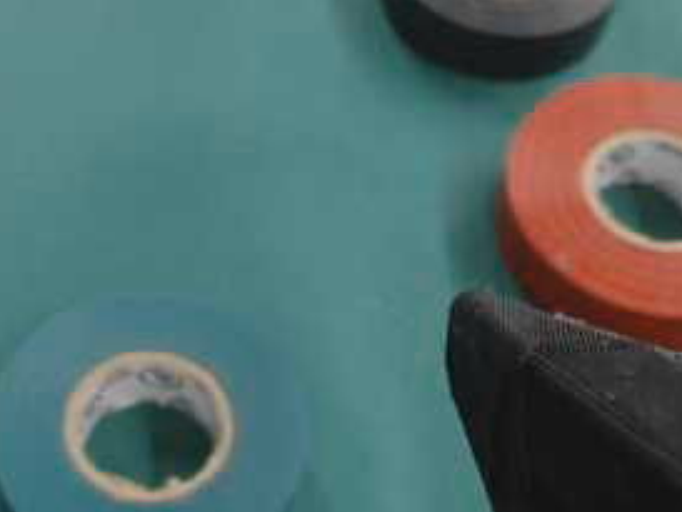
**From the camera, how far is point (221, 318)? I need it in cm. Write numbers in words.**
Thirty-six centimetres

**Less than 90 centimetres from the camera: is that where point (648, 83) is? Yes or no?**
Yes

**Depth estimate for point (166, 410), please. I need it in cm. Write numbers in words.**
Thirty-seven centimetres

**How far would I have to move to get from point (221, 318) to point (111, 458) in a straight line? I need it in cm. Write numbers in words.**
Four centimetres

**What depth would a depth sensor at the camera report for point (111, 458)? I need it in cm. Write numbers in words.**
Thirty-six centimetres

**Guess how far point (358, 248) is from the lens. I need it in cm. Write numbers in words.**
Forty centimetres

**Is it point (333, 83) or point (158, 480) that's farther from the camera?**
Point (333, 83)

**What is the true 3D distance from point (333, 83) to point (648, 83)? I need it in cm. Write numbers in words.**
Eight centimetres

